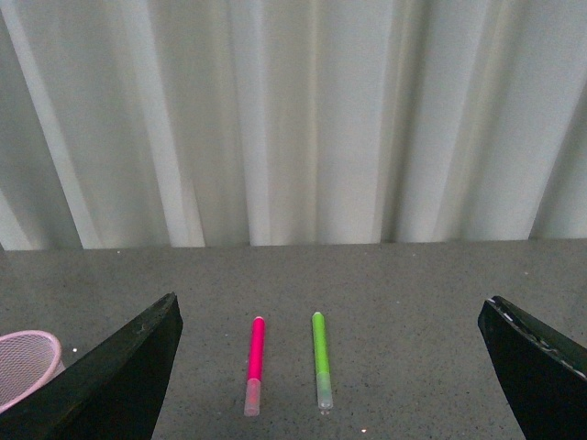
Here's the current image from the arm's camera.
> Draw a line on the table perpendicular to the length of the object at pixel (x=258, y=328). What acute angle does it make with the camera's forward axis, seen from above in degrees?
89 deg
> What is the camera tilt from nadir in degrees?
62 deg
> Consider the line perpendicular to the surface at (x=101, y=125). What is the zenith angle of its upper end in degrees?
84 deg
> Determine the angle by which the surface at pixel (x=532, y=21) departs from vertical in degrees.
5 deg
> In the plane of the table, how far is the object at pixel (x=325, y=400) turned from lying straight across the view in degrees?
90 deg
